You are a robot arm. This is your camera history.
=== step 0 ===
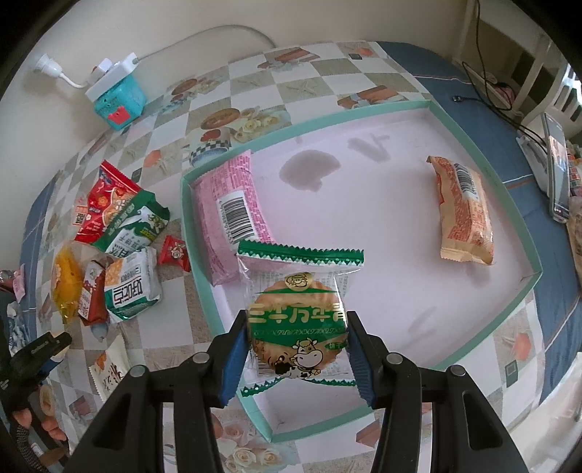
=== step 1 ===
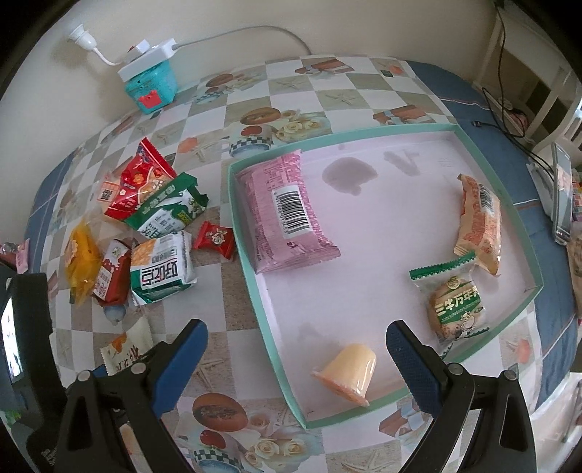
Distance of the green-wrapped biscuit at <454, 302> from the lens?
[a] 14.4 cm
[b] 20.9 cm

a

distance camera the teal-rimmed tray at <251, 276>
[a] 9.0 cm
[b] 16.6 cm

b

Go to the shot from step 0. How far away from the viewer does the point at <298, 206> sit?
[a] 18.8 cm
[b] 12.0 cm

a

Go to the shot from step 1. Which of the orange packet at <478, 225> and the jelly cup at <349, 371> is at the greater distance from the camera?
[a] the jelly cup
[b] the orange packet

b

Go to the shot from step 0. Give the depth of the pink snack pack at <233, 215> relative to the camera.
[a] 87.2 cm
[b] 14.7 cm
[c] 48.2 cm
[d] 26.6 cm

b

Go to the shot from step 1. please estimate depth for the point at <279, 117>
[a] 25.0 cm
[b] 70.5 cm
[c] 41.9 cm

a

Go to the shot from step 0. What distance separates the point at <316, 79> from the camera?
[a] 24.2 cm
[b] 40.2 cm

a

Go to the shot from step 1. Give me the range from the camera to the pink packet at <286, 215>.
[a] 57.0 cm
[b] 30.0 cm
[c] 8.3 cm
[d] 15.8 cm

d

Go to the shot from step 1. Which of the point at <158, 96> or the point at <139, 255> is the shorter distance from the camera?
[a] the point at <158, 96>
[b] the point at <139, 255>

b

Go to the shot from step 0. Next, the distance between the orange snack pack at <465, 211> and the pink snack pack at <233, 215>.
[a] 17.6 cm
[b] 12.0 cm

a

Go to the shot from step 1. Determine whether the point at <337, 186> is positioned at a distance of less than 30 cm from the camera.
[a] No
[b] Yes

b

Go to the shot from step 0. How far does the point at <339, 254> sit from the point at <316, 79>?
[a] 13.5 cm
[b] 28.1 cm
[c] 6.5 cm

b

